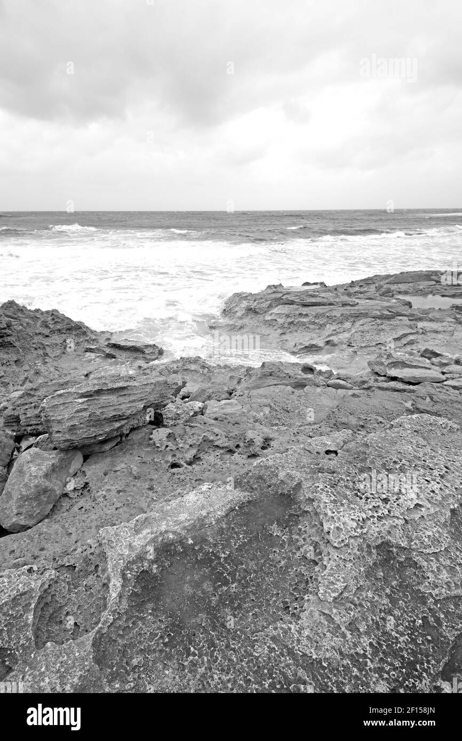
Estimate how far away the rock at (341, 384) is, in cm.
496.1
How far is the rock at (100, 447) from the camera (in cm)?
303.6
